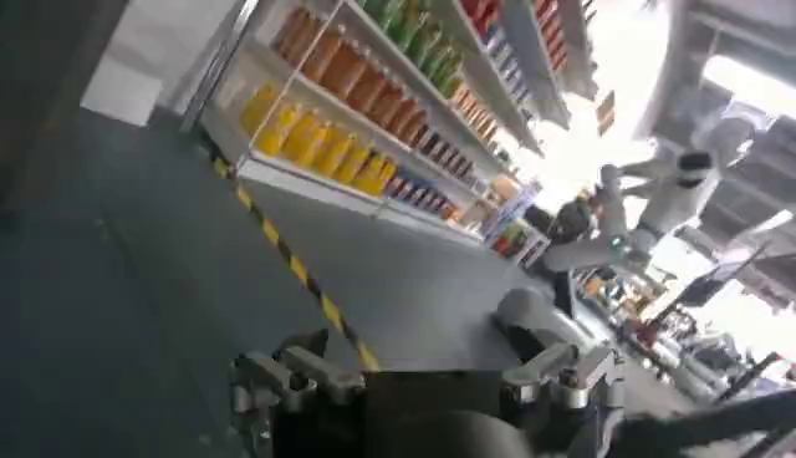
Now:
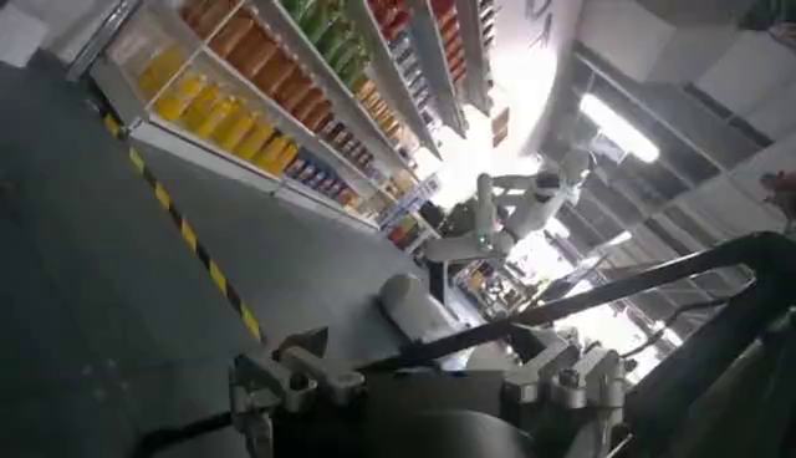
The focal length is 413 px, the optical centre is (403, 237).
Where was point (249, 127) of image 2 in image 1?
[346, 150]
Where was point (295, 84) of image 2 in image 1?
[387, 98]
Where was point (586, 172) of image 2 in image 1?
[745, 144]
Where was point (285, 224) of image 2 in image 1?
[391, 246]
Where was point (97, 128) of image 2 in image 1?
[207, 172]
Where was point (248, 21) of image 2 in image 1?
[336, 40]
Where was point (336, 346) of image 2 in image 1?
hidden
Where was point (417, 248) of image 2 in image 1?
[524, 257]
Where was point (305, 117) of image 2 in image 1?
[400, 132]
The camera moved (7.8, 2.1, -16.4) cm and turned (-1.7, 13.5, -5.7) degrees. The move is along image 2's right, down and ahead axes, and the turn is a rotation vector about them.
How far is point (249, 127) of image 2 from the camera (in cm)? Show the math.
Match in image 1: (346, 150)
Lens distortion: small
Without the rotation = (346, 150) rotated by (1.7, -13.5, 5.7) degrees = (251, 121)
Disparity in y = 121 − 127 = -6 px, too small to triangulate
Depth ≈ 194.6 cm
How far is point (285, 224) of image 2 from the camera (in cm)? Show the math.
Match in image 1: (391, 246)
Lens distortion: small
Without the rotation = (391, 246) rotated by (1.7, -13.5, 5.7) degrees = (291, 228)
Disparity in x = 291 − 285 = 6 px, too small to triangulate
Depth ≈ 227.0 cm
